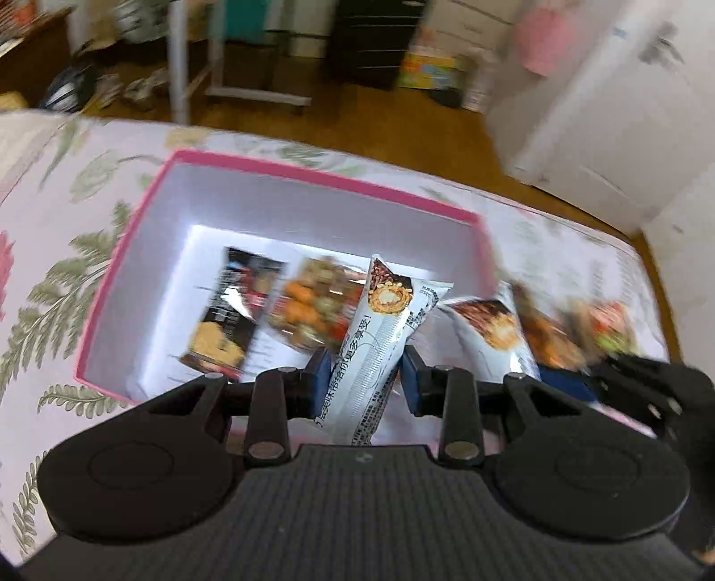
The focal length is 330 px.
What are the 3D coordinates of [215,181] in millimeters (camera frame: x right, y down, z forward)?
(-123, -80, 255)

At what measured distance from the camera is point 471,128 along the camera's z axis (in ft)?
4.71

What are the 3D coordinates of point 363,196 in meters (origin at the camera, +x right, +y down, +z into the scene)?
(0.002, -0.066, 0.271)

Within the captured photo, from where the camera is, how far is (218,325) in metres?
0.28

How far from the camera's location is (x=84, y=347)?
14.7 cm

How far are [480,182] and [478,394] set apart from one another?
1299 millimetres

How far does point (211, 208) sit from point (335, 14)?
119.7cm

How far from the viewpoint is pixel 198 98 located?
1.01 meters

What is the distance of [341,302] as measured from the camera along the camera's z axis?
0.30 meters

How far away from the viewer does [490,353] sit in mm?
162

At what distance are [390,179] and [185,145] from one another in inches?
11.13

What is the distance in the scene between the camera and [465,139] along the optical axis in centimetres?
136.4

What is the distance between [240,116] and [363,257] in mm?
977

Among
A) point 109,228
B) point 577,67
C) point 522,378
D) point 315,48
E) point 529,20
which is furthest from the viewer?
point 315,48

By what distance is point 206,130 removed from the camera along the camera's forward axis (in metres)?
0.40

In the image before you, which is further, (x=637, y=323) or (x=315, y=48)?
(x=315, y=48)

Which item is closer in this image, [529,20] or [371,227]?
[371,227]

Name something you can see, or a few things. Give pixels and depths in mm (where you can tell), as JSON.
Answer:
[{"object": "bedspread", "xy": [67, 224]}, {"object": "dark cracker packet", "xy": [233, 309], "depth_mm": 288}, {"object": "pink-rimmed white box", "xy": [286, 172], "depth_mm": 253}, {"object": "white snack bar", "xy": [380, 340], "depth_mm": 136}]
